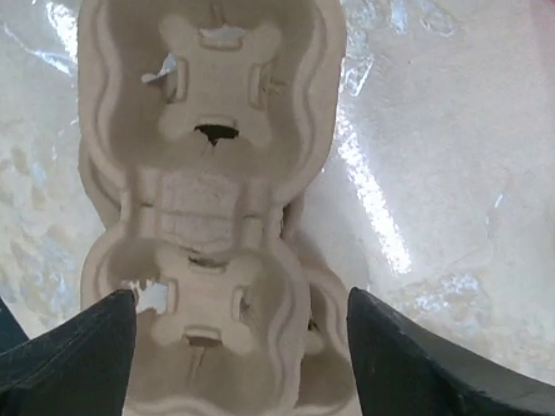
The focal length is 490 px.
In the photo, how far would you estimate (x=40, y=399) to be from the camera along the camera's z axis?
76mm

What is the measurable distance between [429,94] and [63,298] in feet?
0.89

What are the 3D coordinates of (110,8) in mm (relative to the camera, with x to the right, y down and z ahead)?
(-65, -78, 192)

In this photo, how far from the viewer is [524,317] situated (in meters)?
0.34

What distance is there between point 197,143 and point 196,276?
0.233 feet

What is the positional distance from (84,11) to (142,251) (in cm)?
10.8

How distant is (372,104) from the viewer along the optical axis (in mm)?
303

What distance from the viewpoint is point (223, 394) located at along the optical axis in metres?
0.23

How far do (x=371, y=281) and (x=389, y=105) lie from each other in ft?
0.37

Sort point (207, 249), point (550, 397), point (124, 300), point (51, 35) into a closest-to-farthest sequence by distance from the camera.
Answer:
point (550, 397)
point (124, 300)
point (207, 249)
point (51, 35)

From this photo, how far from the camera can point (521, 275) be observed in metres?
0.33

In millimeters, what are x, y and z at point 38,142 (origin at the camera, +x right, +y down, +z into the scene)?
(-150, -41, 302)

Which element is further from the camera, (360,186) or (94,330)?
(360,186)

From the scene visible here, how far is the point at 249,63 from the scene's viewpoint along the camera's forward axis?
0.24 m

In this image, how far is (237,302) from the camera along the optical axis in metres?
0.26

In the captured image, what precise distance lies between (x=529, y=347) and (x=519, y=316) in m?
0.03

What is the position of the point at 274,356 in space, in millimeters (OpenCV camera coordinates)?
(-1, 68, 224)

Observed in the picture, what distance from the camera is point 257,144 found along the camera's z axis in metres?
0.24

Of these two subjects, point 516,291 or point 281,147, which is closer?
point 281,147

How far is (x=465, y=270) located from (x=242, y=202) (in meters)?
0.19

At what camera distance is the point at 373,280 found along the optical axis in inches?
12.90

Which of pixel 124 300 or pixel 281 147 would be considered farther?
pixel 281 147

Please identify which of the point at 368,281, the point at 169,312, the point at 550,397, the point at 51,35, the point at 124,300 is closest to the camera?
the point at 550,397
